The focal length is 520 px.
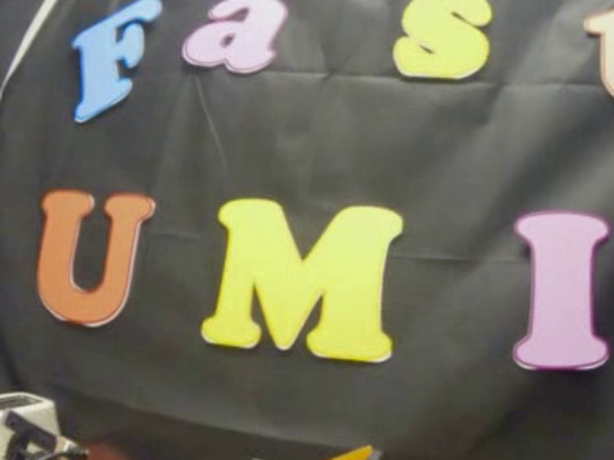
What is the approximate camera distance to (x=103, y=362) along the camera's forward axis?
1.019 metres

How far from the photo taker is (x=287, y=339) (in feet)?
3.017

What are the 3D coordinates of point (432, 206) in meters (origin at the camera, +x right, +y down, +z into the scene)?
(0.226, -0.049, 0.898)

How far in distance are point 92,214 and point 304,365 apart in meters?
0.623

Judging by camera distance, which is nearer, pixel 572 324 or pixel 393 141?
pixel 572 324

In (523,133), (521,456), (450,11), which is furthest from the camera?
(450,11)

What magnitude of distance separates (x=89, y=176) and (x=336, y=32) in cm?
66.9

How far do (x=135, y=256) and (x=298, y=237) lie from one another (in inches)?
14.57

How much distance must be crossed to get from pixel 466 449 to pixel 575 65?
86.8cm

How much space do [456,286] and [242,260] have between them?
40.7 centimetres

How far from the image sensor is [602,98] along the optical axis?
830mm

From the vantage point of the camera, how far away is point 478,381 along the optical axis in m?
0.792

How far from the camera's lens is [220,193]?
3.347 feet

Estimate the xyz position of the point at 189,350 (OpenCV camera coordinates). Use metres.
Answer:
(-0.248, 0.255, 0.969)

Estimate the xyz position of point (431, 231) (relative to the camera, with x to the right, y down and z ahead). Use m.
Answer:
(0.220, 0.003, 0.885)

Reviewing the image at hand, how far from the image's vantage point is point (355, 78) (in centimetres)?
100.7

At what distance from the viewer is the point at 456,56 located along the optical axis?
0.955 m

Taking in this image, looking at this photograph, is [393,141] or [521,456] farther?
[393,141]

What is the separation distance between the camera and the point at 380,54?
1.008 metres

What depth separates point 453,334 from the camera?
2.709ft

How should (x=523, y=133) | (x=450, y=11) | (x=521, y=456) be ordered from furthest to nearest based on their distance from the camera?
(x=450, y=11) → (x=523, y=133) → (x=521, y=456)

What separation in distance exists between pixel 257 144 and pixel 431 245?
0.423 meters
